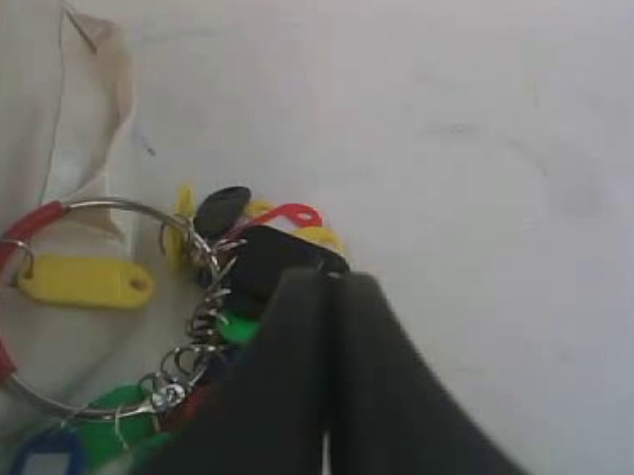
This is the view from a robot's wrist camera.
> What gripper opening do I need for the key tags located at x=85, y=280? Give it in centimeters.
About 1.9 centimeters.
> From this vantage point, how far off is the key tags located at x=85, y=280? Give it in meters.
About 0.319 meters.
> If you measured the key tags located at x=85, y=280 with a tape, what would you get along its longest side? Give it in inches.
About 2.0 inches.
